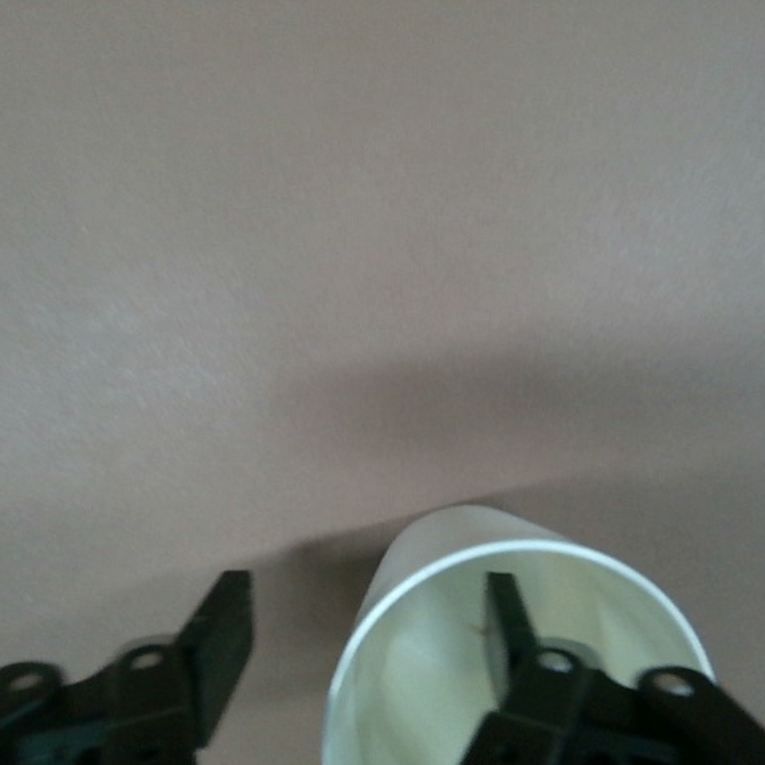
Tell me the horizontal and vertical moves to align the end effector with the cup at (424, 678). Shift 16mm to the right and 31mm down.
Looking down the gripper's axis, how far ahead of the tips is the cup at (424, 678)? About 27mm, forward only.
